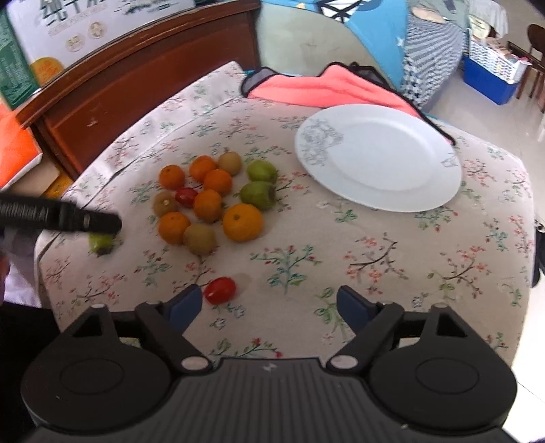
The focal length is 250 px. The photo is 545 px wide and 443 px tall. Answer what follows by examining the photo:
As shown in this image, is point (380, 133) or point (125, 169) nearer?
point (380, 133)

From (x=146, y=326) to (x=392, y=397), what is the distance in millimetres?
73

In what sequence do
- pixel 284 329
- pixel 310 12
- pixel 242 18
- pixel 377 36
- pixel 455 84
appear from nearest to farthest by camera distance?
1. pixel 284 329
2. pixel 377 36
3. pixel 310 12
4. pixel 242 18
5. pixel 455 84

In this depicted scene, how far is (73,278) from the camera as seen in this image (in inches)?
9.11

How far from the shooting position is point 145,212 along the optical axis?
0.885 feet

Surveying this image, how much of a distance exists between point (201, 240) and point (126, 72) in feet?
1.025

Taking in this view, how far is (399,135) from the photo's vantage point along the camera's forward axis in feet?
0.952

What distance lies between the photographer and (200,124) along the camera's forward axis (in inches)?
14.41

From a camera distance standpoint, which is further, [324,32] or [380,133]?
[324,32]

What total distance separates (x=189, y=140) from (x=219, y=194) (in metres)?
0.156

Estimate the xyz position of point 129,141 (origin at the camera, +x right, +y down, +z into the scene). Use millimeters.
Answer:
(-220, -140, 343)

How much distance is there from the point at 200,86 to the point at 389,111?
1.045 ft

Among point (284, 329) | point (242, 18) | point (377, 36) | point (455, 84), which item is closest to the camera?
point (284, 329)

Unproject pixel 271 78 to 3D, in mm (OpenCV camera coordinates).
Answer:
(6, -238, 351)

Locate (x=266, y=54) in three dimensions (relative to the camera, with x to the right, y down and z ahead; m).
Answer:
(-0.004, -0.393, 0.473)

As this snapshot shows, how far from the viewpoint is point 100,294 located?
0.710 ft

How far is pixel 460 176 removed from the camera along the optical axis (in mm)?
222

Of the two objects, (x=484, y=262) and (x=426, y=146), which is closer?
(x=484, y=262)

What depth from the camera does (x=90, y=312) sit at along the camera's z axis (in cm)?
7.1

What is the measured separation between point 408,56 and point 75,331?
0.598 metres

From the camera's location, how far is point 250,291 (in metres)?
0.202

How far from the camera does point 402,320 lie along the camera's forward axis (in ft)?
0.250

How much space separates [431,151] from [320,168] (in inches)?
6.12
